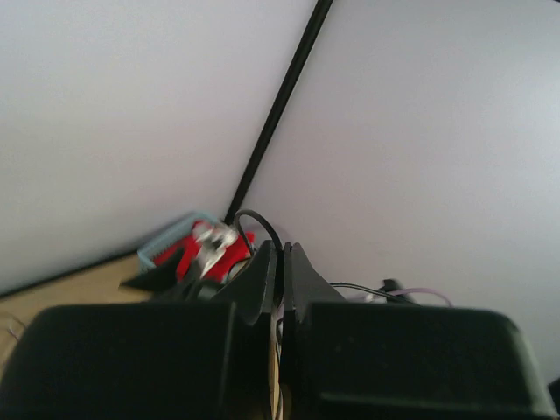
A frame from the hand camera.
the spot at x=274, y=136 camera depth:
111.1 centimetres
the spot at x=237, y=150 z distance from camera:
107.3 centimetres
the spot at x=122, y=199 depth from viewpoint:
83.7 centimetres
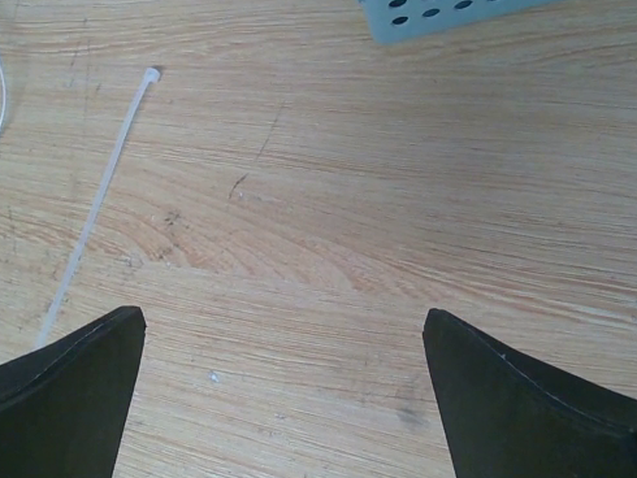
the spot at x=519, y=35 camera depth:
25.9 centimetres
the spot at x=616, y=285 z distance from camera:
23.0 centimetres
the spot at x=609, y=129 depth from viewpoint:
24.2 centimetres
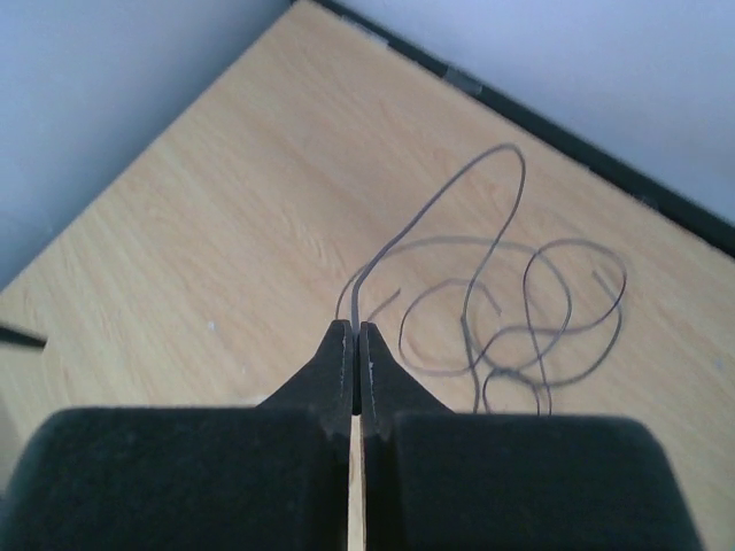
the spot at x=5, y=248 camera depth:
64.9 centimetres
the spot at x=539, y=153 z distance from camera:
46.3 centimetres
the spot at x=440, y=162 depth from viewpoint:
49.2 centimetres
